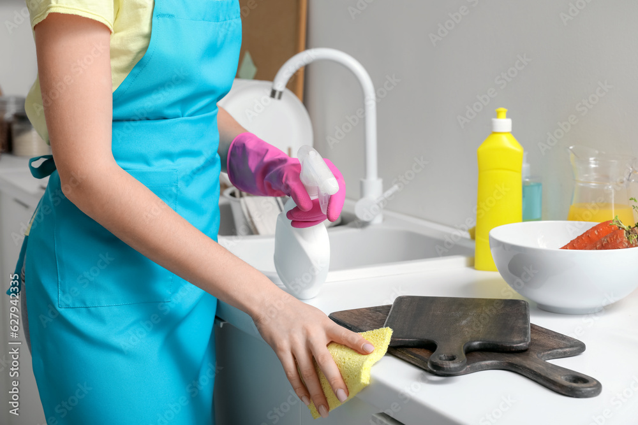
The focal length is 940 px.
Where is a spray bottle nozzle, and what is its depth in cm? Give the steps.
Location: (316, 176)
Endpoints: (304, 145), (327, 209)
Apparent size = sqrt((327 - 304)**2 + (209 - 145)**2) = 68 px
True size ~ 9.1 cm
Distance from the camera = focal length * true size / apparent size = 940 * 9.1 / 68 = 125.8 cm
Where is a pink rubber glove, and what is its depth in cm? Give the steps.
Location: (279, 178)
Endpoints: (229, 149), (339, 214)
Apparent size = sqrt((339 - 229)**2 + (214 - 149)**2) = 128 px
True size ~ 18.5 cm
Distance from the camera = focal length * true size / apparent size = 940 * 18.5 / 128 = 135.9 cm
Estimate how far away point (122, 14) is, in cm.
114.3
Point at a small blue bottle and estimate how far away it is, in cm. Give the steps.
Location: (531, 194)
Endpoints: (526, 152), (534, 220)
Apparent size = sqrt((534 - 526)**2 + (220 - 152)**2) = 68 px
True size ~ 11.3 cm
Distance from the camera = focal length * true size / apparent size = 940 * 11.3 / 68 = 156.2 cm
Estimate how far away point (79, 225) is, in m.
1.223
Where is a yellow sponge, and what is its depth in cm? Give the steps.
Location: (353, 366)
Endpoints: (311, 413), (388, 327)
Apparent size = sqrt((388 - 311)**2 + (413 - 327)**2) = 115 px
True size ~ 13.4 cm
Distance from the camera = focal length * true size / apparent size = 940 * 13.4 / 115 = 109.5 cm
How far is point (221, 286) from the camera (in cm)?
113.2
